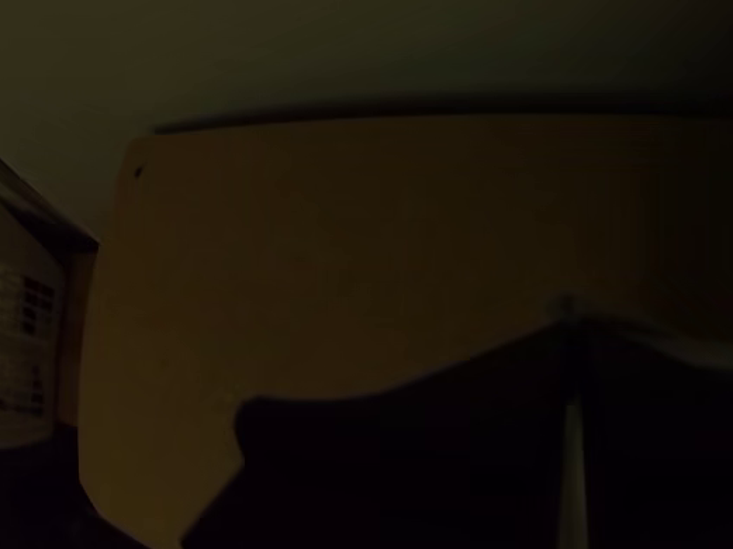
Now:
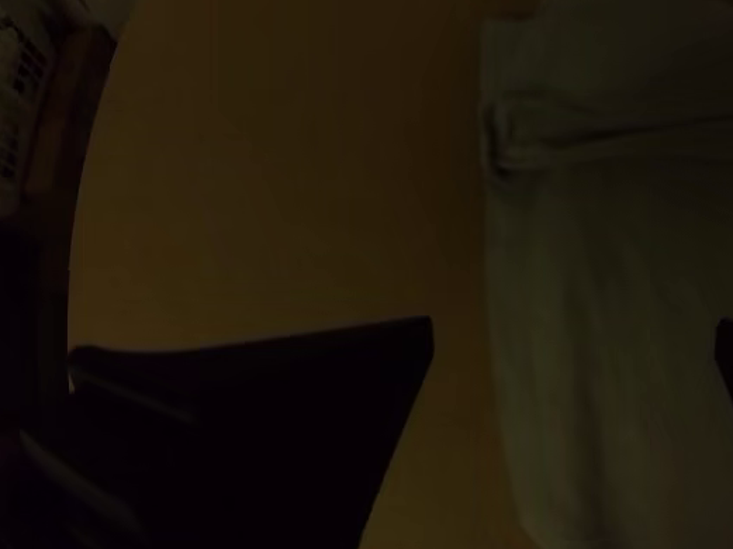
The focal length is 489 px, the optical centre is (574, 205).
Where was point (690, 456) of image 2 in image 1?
out of view
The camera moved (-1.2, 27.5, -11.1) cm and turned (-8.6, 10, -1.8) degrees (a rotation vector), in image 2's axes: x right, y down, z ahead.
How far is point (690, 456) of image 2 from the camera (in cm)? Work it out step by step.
Same point in image 1: out of view, so can't triangulate
Depth by eye ≈ 21.9 cm
